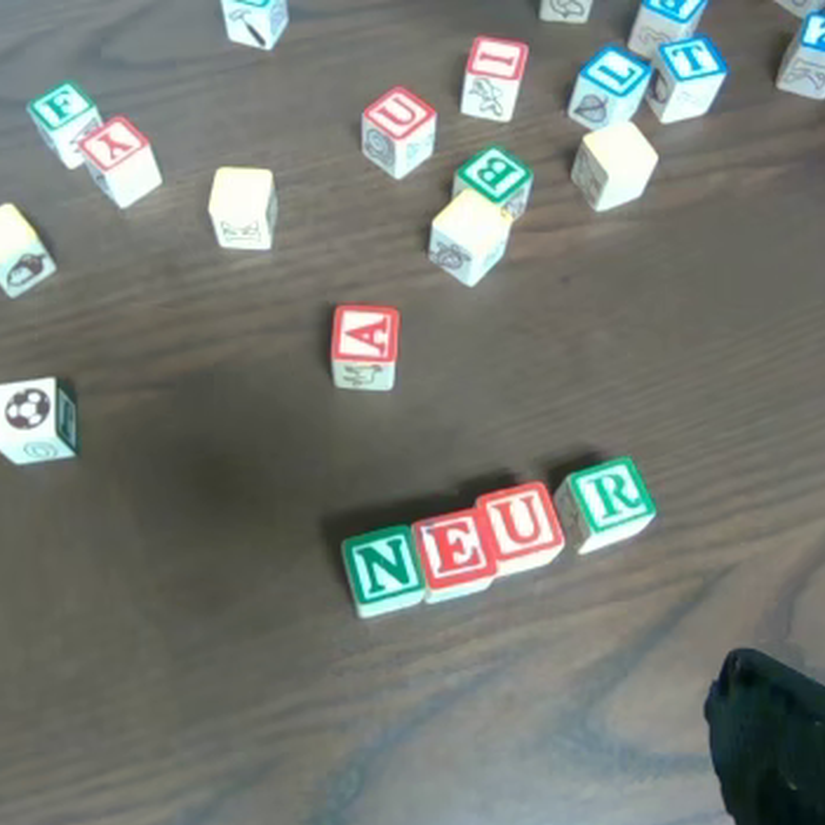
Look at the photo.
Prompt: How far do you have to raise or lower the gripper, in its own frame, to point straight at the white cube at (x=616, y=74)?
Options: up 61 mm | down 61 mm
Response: up 61 mm

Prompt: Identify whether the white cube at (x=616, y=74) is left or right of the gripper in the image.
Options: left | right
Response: right

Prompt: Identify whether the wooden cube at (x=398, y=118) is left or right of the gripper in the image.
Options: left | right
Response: right

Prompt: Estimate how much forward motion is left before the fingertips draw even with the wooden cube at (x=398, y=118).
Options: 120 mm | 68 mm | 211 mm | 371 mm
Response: 371 mm

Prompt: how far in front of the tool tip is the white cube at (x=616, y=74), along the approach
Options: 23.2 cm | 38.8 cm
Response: 38.8 cm

